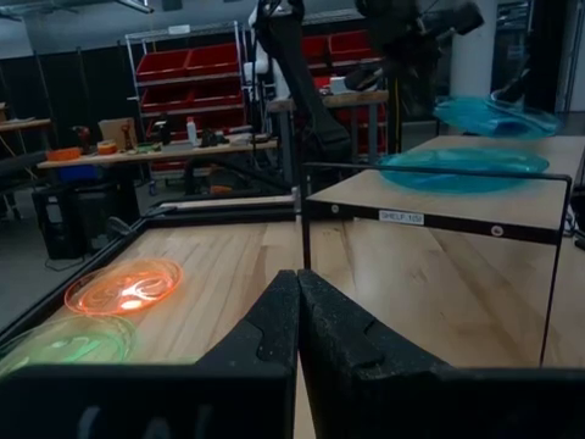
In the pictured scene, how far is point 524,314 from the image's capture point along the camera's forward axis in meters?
0.427

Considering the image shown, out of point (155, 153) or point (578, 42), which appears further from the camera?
point (578, 42)

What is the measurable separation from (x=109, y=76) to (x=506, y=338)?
4.619m

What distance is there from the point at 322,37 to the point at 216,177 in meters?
1.489

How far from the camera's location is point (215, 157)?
276.1cm

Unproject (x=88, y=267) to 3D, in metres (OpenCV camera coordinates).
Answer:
(-0.316, 0.074, 0.588)

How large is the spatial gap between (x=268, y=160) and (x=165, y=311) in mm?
2407

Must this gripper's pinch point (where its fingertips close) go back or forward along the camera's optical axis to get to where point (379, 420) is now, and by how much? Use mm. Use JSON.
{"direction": "back", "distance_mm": 59}

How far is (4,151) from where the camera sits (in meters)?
3.436

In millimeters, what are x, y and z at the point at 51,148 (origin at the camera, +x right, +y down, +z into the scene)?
(-2329, -690, 3652)

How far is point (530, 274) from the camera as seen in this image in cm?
50.2

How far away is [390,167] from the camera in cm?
38.3

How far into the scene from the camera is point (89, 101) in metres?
4.167

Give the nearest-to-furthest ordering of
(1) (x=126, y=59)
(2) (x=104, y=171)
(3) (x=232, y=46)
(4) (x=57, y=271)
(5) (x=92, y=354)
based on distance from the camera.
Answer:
(5) (x=92, y=354)
(4) (x=57, y=271)
(2) (x=104, y=171)
(3) (x=232, y=46)
(1) (x=126, y=59)

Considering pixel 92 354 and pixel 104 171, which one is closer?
pixel 92 354

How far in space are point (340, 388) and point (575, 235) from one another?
676mm

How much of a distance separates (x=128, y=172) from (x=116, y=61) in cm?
167.4

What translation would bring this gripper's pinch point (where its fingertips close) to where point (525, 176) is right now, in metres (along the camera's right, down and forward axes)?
(0.182, -0.054, 0.215)

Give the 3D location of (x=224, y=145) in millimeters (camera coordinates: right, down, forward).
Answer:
(-486, -524, 2789)

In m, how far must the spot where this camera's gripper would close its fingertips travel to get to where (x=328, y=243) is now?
0.542

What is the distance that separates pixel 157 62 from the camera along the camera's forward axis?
143.43 inches

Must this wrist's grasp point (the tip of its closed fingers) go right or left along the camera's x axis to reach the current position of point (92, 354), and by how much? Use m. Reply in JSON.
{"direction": "left", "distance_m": 0.216}

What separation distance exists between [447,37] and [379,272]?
0.314 m

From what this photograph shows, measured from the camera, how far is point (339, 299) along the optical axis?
86 mm

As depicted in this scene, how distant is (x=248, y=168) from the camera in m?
2.739

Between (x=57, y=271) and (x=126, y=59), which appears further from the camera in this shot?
(x=126, y=59)

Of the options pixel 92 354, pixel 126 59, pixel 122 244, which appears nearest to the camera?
pixel 92 354
